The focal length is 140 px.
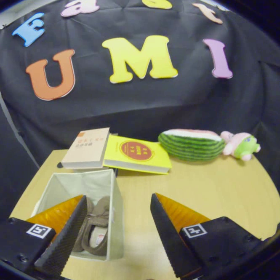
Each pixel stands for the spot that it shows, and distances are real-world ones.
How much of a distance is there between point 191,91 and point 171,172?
52.6 cm

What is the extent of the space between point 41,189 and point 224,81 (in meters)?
1.209

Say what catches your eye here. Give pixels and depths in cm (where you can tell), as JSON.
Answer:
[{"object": "plush", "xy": [240, 145]}, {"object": "box", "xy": [93, 208]}, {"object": "watermelon toy", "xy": [190, 144], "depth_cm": 52.8}, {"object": "desk", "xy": [215, 191], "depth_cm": 42.6}]

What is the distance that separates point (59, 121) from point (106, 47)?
57.8 cm

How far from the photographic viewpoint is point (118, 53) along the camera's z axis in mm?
595

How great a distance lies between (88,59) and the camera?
0.596 meters

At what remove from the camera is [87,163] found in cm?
47.1

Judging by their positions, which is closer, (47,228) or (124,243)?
(47,228)

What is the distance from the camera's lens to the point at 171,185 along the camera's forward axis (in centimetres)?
48.6

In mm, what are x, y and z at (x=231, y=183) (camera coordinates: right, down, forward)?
(382, 190, 447)

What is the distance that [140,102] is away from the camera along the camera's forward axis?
0.734 meters

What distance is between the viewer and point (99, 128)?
785 millimetres

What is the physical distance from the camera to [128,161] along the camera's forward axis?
487 mm

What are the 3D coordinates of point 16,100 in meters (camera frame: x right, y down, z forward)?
(-0.822, -0.332, 0.625)

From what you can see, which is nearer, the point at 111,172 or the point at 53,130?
the point at 111,172

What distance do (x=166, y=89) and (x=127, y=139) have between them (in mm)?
384

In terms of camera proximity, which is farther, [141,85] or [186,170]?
[141,85]

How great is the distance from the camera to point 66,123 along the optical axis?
0.751 meters
